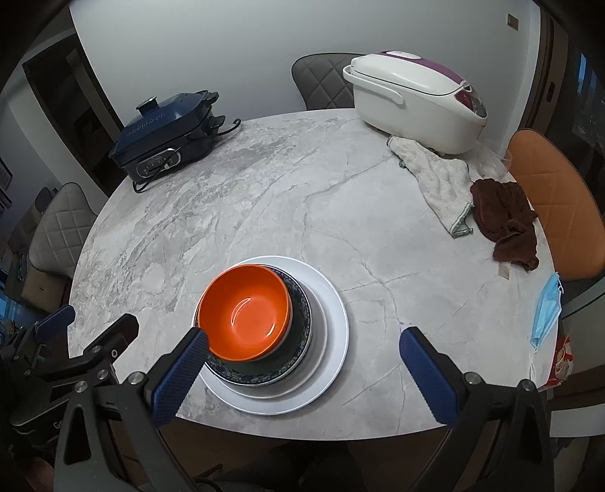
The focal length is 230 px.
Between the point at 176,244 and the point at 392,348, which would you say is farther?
the point at 176,244

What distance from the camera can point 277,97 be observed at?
34.02 inches

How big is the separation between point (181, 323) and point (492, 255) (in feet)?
1.766

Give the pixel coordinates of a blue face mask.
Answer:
[546, 310]

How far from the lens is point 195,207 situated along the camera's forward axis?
0.459 meters

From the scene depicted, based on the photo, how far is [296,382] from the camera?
0.812 ft

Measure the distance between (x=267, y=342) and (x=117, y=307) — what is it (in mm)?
371

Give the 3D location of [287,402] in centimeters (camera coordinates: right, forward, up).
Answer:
(-2.0, 24.5, -17.0)

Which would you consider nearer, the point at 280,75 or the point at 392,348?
the point at 392,348

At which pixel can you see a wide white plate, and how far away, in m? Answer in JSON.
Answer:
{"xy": [338, 333], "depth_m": 0.277}

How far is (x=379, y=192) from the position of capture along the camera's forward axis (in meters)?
0.404

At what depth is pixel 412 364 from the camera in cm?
9.5

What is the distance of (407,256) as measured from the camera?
33.4 cm

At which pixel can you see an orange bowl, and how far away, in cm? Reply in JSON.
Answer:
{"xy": [246, 307], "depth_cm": 27.8}

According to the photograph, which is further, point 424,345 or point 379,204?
point 379,204

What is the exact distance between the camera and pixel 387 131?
0.460 metres

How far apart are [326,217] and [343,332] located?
0.202 m

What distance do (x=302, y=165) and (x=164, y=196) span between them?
36.2cm

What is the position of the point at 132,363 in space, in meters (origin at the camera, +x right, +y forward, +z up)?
(-0.311, 0.305, -0.183)

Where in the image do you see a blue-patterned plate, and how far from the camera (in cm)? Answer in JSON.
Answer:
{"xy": [304, 302], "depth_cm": 25.9}

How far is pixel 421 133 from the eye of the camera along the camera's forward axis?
0.392 meters

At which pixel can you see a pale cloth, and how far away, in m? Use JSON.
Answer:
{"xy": [438, 181], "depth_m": 0.362}

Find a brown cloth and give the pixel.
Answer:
[503, 215]
